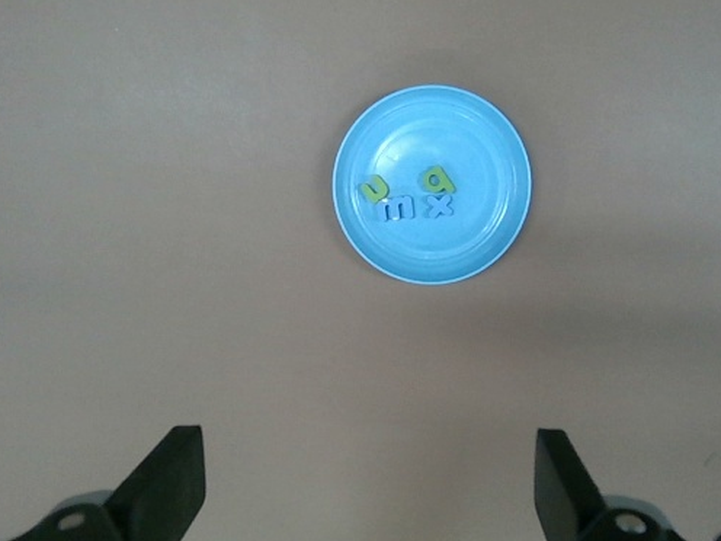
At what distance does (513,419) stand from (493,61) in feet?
1.27

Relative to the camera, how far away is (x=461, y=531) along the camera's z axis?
66.1 centimetres

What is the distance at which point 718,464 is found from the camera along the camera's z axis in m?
0.62

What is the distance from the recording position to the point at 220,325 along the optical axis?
2.069ft

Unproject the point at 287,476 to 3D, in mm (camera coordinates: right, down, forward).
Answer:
(-83, 235, 662)

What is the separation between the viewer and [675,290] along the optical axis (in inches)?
23.11

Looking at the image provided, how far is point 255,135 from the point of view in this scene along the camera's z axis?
1.927 ft

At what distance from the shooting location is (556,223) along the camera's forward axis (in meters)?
0.58

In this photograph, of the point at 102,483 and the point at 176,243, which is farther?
the point at 102,483

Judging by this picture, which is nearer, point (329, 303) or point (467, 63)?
point (467, 63)

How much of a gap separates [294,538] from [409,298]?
319mm

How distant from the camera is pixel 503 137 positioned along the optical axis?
551 millimetres

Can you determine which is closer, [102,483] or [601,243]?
[601,243]

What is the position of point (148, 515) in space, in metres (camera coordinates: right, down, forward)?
(-0.045, 0.052, 0.125)

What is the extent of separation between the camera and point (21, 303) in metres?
0.64

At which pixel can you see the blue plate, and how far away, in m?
(429, 125), 0.566 m

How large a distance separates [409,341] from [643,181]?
302 mm

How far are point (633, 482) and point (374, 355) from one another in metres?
0.34
